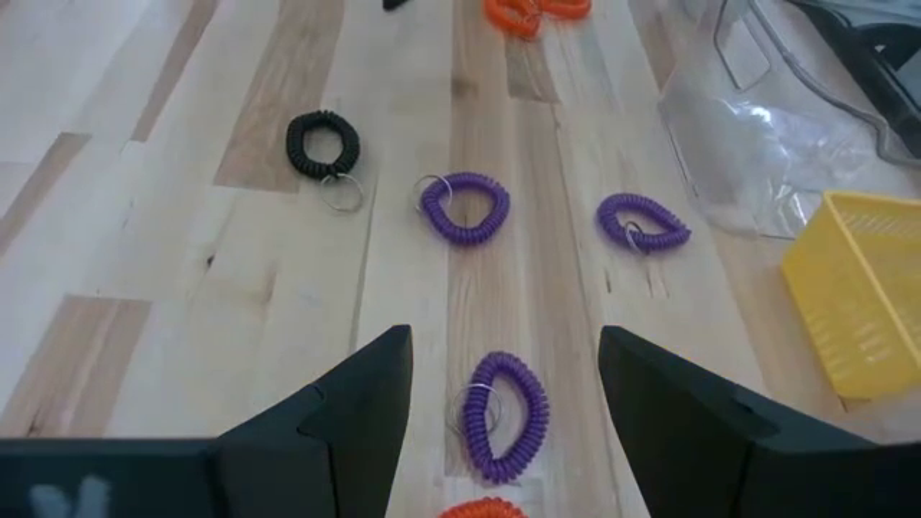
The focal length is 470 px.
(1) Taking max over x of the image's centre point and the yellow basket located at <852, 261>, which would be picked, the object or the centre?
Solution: The object
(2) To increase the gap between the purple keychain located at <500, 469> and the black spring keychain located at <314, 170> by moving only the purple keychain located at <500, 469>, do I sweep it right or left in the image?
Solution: Right
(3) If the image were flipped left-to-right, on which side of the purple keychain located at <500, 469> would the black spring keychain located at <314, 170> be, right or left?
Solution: Right
